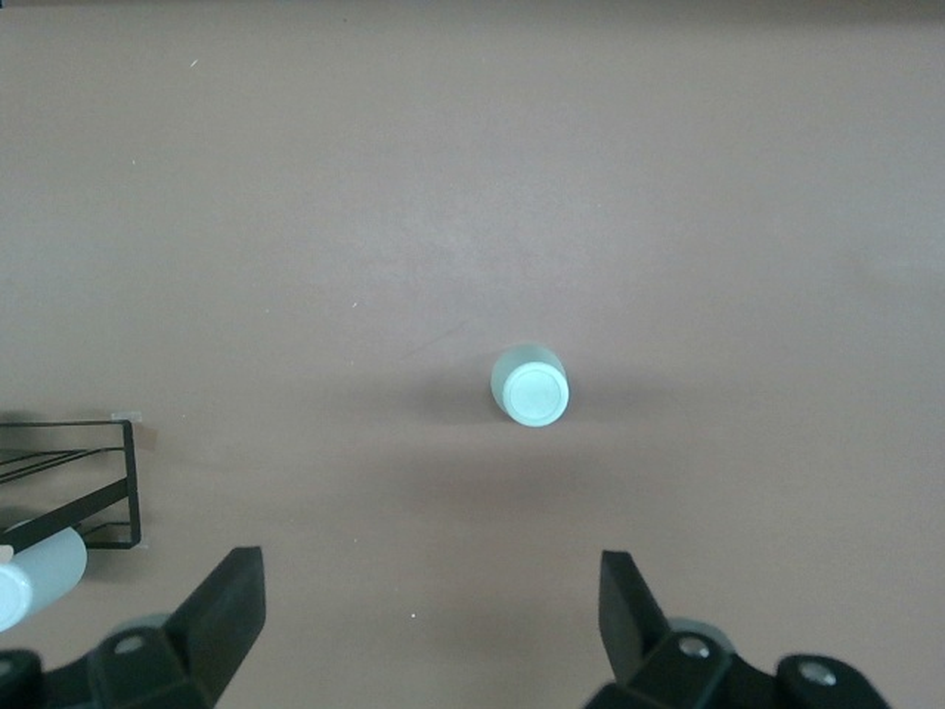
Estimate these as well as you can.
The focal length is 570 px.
Q: Operator question: how far should I jog the arm left/right and up/down to center on the light blue cup at (x=529, y=380)? In millimetres, please.
A: Right: 59 mm, up: 2 mm.
